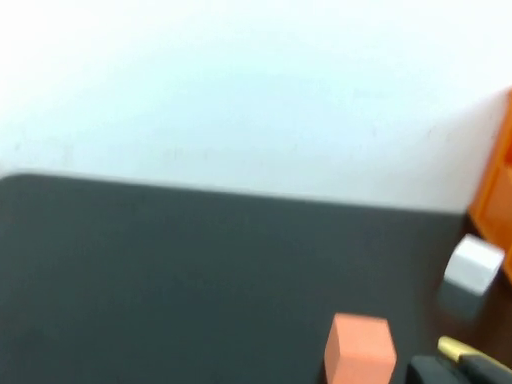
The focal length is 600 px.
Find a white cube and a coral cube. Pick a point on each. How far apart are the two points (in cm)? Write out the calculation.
White cube: pixel (473, 266), depth ≈ 52.2 cm
Coral cube: pixel (360, 356), depth ≈ 39.0 cm
Gap across the image ≈ 13.9 cm
Depth gap = 52.2 - 39.0 = 13.2 cm
Straight-line distance = √(gap across the image² + depth gap²) = √(13.9² + 13.2²) = 19.2 cm
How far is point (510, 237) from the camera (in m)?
0.556
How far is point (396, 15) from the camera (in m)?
0.547
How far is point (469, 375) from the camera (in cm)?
10.1
